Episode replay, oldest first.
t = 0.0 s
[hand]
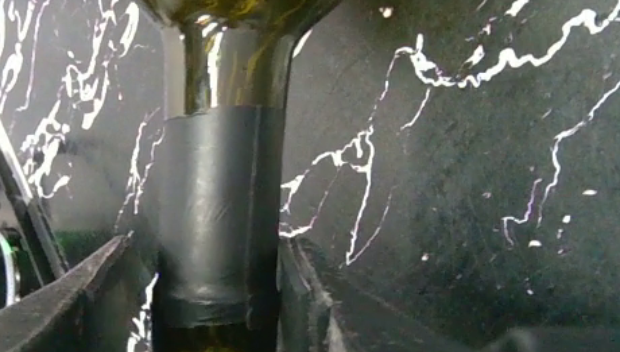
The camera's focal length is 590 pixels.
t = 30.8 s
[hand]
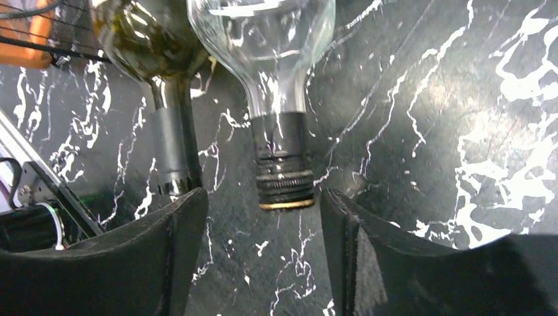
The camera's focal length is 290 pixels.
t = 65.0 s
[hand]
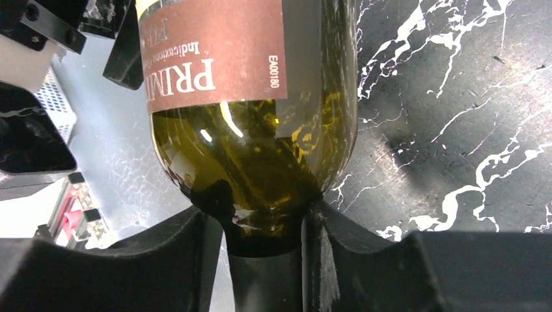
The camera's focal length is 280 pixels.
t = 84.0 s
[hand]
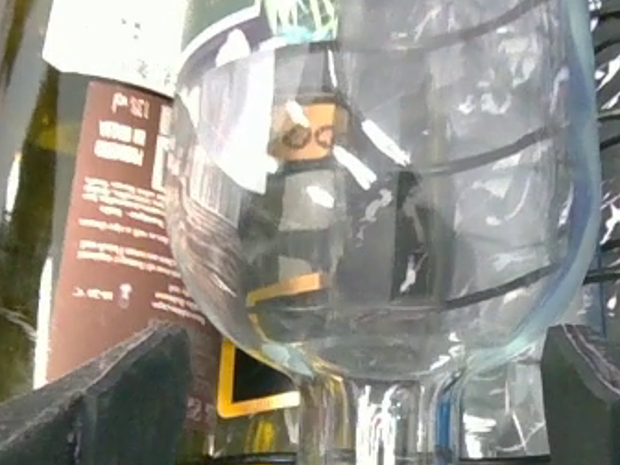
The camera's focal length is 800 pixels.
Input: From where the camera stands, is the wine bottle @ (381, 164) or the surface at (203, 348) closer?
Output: The wine bottle @ (381, 164).
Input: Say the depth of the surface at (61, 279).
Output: Approx. 18.1 centimetres.
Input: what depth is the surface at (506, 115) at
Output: Approx. 14.1 centimetres.
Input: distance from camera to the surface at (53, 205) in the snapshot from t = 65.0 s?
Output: Approx. 75.8 centimetres.
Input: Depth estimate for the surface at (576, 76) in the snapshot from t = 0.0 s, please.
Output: Approx. 13.9 centimetres.
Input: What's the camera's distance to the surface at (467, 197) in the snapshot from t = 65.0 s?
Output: Approx. 23.9 centimetres.
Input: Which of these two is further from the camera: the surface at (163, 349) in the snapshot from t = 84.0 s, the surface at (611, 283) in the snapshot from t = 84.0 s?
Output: The surface at (611, 283) in the snapshot from t = 84.0 s.
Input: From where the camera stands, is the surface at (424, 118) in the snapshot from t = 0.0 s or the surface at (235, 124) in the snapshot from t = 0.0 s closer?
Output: The surface at (235, 124) in the snapshot from t = 0.0 s.
